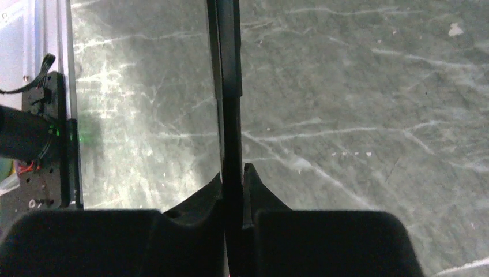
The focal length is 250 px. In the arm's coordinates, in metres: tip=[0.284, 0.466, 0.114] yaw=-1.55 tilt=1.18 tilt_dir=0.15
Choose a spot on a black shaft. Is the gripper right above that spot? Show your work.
Black shaft: pixel (26, 137)
Spot straight below the gripper: (274, 185)
Gap right in the image: about -0.288 m
Gap up in the image: about 0.058 m
Image right, in the arm's axes = (cos(yaw), sin(yaw)) = (cos(-1.55), sin(-1.55)) = (0.021, -1.000)
Image up, in the arm's axes = (-sin(yaw), cos(yaw)) = (1.000, 0.021)
Move = gap right * image right + gap up * image up = -0.288 * (0.021, -1.000) + 0.058 * (1.000, 0.021) = (0.052, 0.289) m
Goal = tip + move = (0.284, 0.466) + (0.052, 0.289) = (0.336, 0.755) m
Length of the move = sqrt(0.052^2 + 0.289^2) = 0.294 m
Lined up (within 0.02 m)? 0.294 >= 0.02, so no
